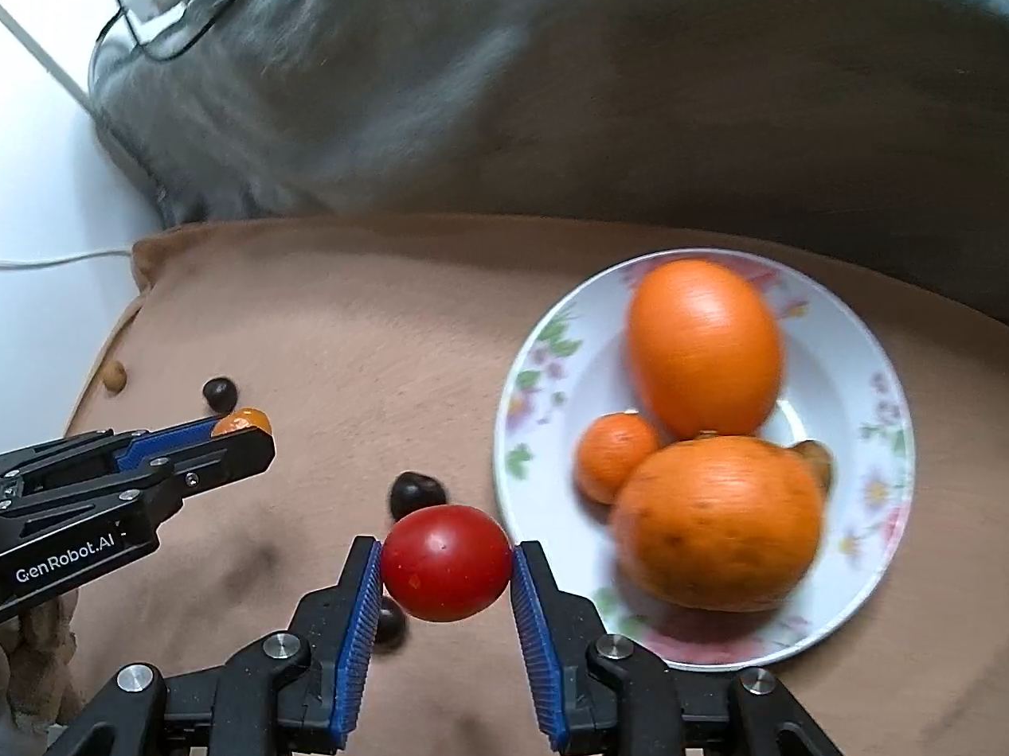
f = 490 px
Where along the depth axis is the red tomato located at [446, 563], counting from the camera? Measure in meters.
0.106

Depth of the flowered plate located at [860, 372] from the viewer? Measure in meters.
0.152

Planning a pinch grasp: is the red tomato located at [446, 563] narrower than the 0.058 meters finger gap?
yes

